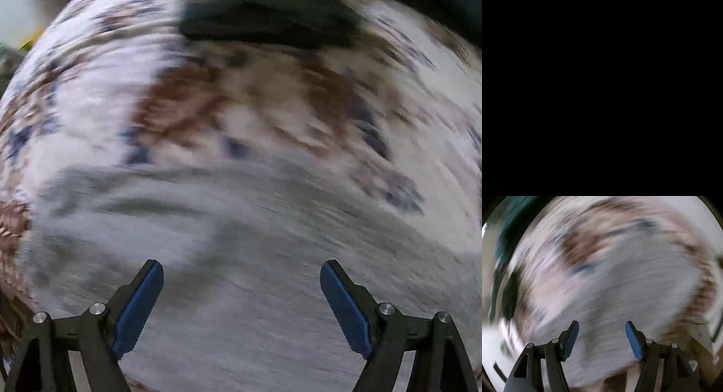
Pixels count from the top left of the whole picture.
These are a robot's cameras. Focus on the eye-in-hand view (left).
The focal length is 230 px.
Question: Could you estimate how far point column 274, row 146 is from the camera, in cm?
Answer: ~25.5 cm

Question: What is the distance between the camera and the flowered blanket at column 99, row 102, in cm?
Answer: ~28.9 cm

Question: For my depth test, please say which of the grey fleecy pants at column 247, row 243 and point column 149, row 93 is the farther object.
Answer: point column 149, row 93

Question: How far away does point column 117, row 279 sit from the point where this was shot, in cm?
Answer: ~21.0 cm

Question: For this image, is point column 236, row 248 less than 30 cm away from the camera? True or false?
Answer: true

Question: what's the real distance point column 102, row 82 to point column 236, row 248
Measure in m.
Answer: ~0.345 m

